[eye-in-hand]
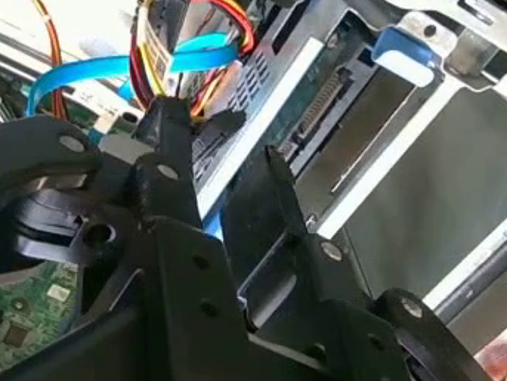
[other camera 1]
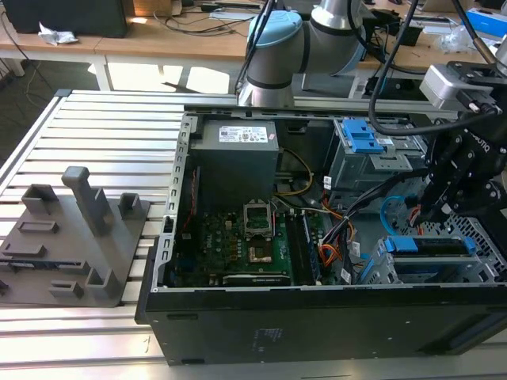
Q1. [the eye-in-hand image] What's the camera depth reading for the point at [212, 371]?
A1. 71 millimeters.

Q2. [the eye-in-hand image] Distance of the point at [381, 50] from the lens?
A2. 161 millimeters.

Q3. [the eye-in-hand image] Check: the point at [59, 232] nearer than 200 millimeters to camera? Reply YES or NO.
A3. YES.

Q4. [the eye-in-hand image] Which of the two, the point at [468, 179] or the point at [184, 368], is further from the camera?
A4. The point at [468, 179].

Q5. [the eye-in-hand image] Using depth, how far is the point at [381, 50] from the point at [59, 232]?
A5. 101 millimeters.

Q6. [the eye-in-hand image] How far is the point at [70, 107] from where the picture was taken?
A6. 275 millimeters.

